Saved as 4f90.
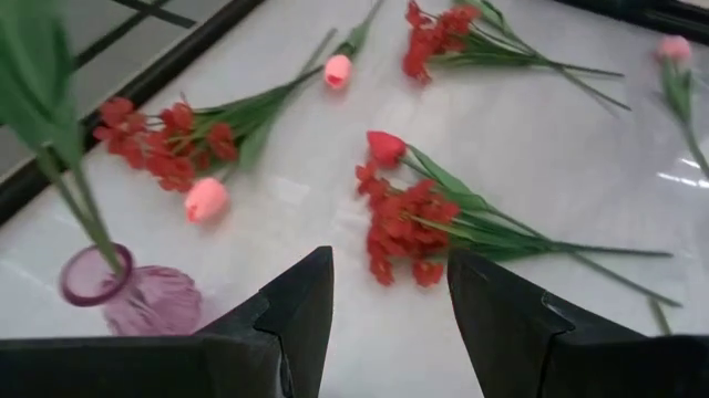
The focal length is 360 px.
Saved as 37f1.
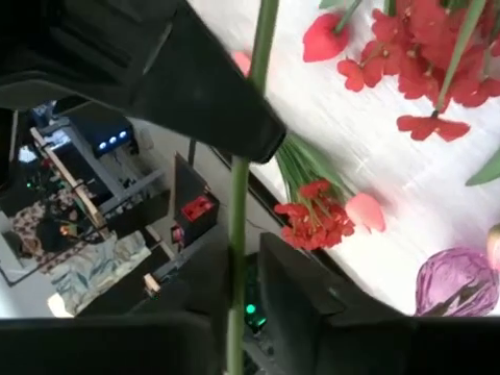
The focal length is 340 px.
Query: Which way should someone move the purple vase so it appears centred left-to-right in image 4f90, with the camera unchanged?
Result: Right.
